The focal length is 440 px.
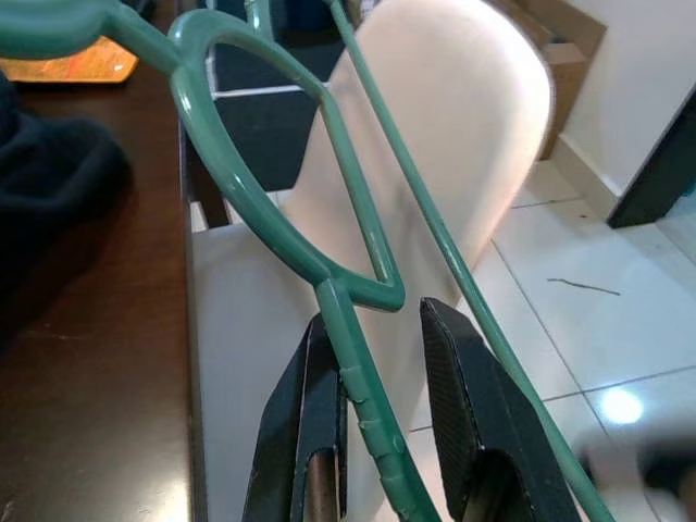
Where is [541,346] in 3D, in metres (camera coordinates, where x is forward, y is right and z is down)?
(1.027, 0.450, 0.212)

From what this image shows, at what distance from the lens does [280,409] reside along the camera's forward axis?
0.07 m

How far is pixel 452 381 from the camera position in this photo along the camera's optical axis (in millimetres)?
80

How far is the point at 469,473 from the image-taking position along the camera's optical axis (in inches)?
2.69

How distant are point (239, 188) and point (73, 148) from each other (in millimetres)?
214

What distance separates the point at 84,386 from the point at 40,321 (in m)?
0.04

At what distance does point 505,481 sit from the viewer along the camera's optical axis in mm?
65

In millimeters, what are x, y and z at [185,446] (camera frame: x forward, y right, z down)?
(177, -66, 77)

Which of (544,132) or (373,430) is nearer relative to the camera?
(373,430)

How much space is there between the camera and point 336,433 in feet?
0.23

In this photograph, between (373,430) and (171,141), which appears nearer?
(373,430)

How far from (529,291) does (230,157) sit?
1.17 meters

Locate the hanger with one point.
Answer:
(325, 216)

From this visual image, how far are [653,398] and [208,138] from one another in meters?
1.15

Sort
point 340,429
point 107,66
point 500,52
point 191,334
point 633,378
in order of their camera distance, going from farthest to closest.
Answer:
point 633,378
point 107,66
point 500,52
point 191,334
point 340,429

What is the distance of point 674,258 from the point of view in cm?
122.7

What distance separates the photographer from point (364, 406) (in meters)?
0.08

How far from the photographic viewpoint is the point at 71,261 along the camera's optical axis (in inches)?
9.21
